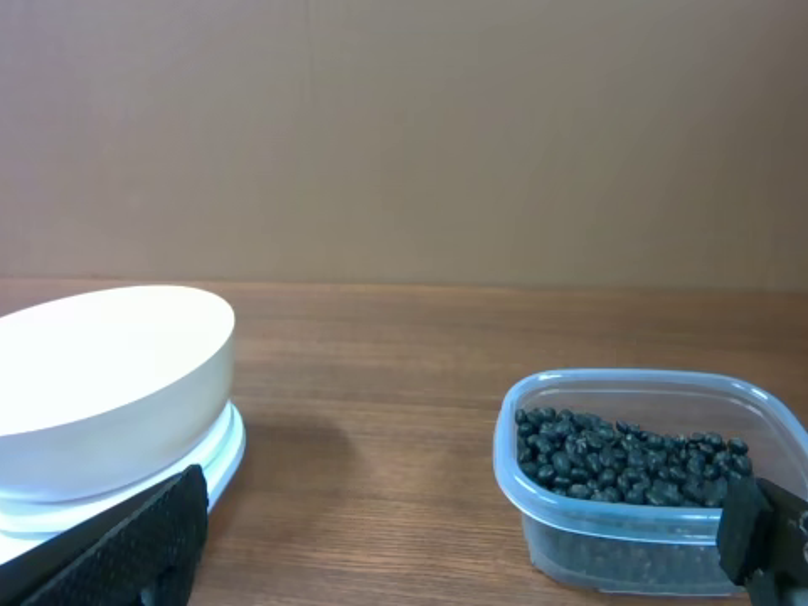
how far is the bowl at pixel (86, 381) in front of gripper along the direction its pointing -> Approximately 0.246 metres.
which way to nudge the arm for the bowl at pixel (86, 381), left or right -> My answer: left.
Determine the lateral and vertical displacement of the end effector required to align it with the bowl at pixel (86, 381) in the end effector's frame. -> The gripper should go 0.271 metres to the left and 0.136 metres down.
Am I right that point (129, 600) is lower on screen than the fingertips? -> Yes.
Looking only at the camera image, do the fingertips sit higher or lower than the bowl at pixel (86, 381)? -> The fingertips are lower in the camera image.
